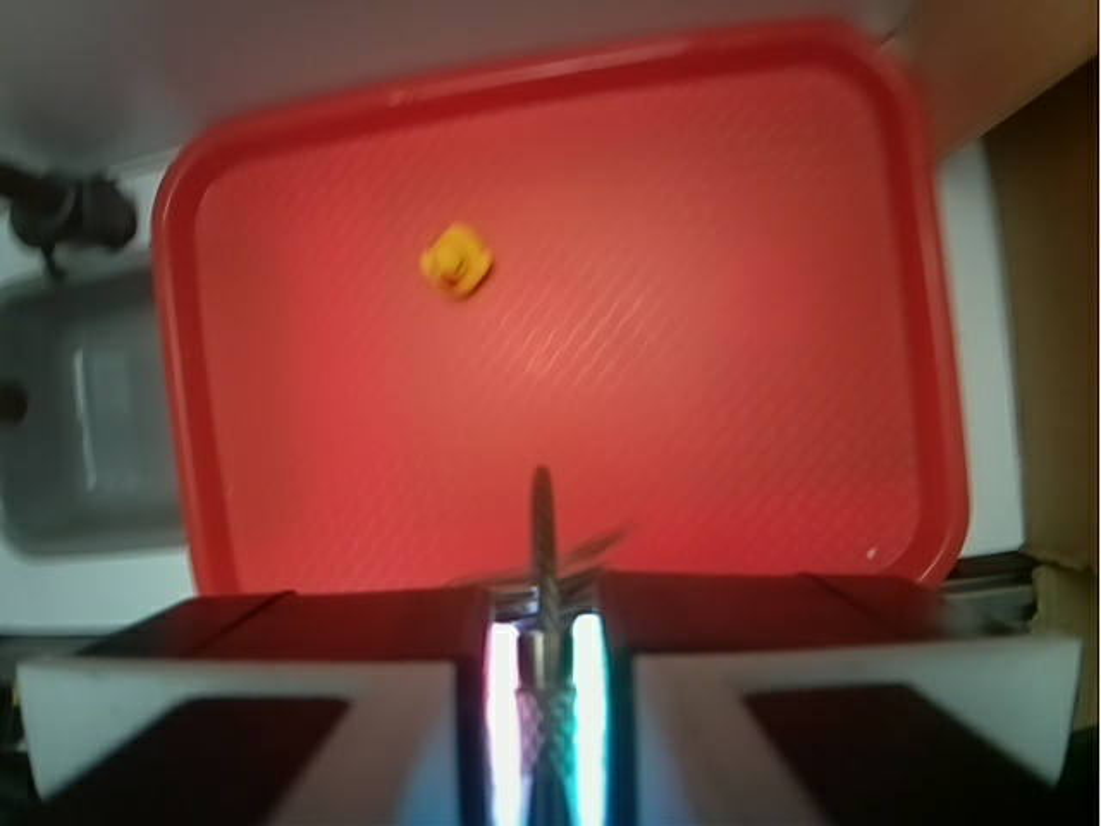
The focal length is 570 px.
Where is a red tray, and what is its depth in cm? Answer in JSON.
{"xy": [706, 331], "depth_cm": 28.6}
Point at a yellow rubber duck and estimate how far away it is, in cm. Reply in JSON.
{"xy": [456, 262], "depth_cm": 27.9}
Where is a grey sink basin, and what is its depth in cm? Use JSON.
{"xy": [86, 460], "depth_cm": 33.3}
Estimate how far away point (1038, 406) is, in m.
0.265
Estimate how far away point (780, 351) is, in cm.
28.3
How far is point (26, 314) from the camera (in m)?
0.331
